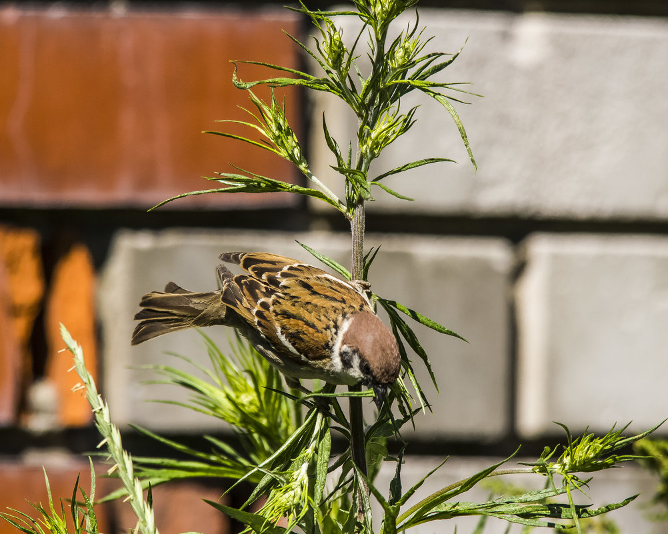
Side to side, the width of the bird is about 5 cm.
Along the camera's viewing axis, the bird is 45 cm out.
